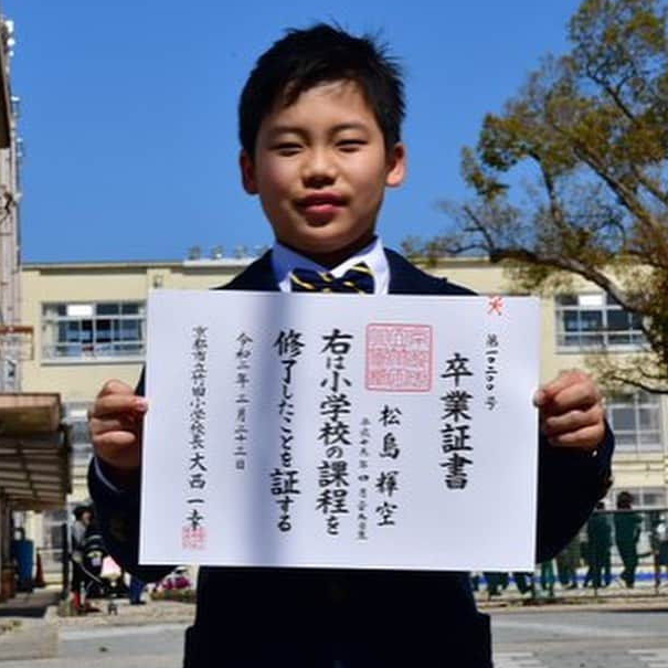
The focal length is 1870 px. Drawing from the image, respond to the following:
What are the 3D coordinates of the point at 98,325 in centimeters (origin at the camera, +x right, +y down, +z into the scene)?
(-792, -30, 6295)

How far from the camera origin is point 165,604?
92.2 feet

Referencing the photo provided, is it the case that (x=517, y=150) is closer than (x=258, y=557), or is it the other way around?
(x=258, y=557)

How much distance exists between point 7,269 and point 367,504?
5231 centimetres

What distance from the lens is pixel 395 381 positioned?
10.3 ft

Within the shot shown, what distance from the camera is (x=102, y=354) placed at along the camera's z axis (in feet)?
206

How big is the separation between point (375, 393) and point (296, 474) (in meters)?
0.19

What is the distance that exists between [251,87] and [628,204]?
32.1 m

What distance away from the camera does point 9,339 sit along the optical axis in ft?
126

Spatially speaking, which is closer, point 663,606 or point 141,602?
point 663,606

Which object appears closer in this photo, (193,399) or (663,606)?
(193,399)

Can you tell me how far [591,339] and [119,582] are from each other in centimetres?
3612

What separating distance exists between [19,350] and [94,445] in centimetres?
3858

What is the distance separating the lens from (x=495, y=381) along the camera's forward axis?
3136 millimetres

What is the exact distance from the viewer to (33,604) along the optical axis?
3344 centimetres

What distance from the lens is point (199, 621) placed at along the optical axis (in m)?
3.09

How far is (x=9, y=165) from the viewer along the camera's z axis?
184ft

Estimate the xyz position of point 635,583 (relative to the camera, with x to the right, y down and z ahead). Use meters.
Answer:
(3.84, 3.18, 23.77)

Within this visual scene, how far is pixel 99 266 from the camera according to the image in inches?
2489

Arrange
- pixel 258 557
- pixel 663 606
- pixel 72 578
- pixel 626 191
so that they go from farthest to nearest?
pixel 626 191
pixel 72 578
pixel 663 606
pixel 258 557

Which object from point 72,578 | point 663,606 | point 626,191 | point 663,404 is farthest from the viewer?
point 663,404

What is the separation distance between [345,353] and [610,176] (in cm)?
3281

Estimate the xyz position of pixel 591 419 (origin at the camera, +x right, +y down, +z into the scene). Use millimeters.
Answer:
(410, 136, 2979)
